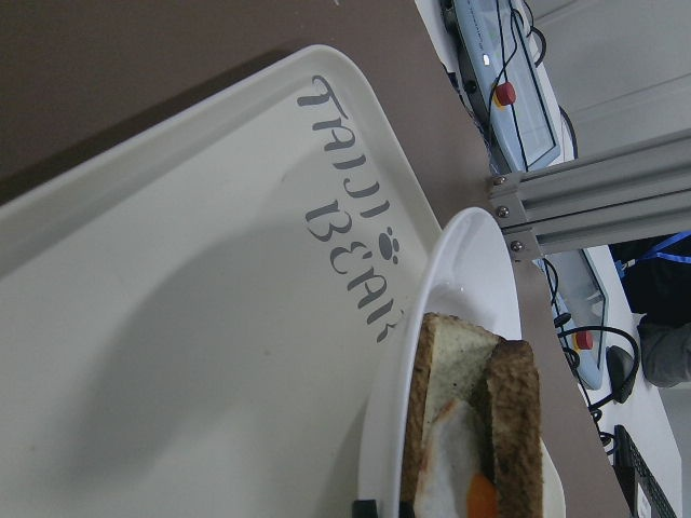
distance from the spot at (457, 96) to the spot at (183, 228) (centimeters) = 27.2
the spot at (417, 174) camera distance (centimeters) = 31.6
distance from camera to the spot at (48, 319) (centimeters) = 14.3
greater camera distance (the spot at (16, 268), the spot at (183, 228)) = spot at (183, 228)
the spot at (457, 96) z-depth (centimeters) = 38.2
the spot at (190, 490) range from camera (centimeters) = 16.6
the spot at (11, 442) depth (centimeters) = 13.1
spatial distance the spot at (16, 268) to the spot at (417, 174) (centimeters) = 23.1
